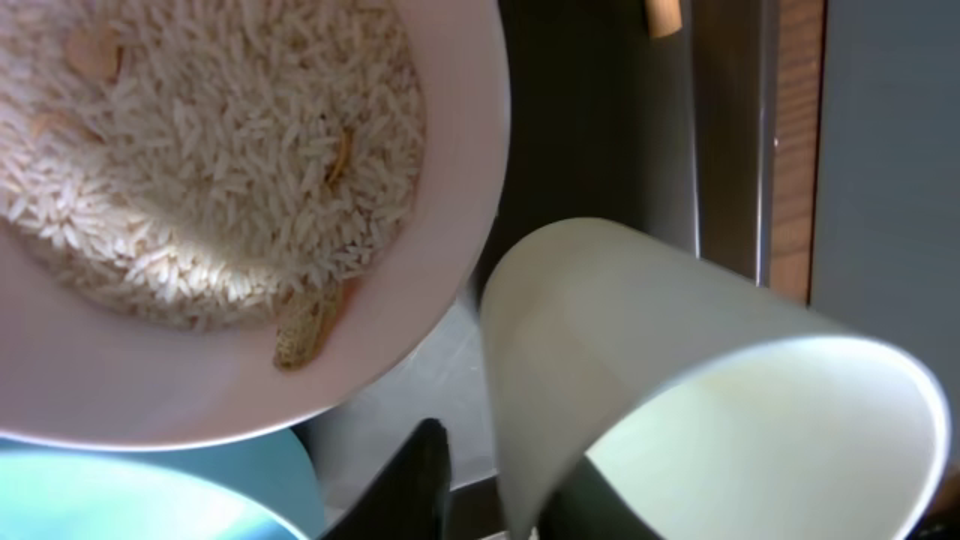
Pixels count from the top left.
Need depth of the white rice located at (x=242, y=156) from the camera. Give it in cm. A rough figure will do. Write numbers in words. ten centimetres
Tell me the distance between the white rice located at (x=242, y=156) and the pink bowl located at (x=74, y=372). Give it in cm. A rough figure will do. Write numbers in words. five centimetres
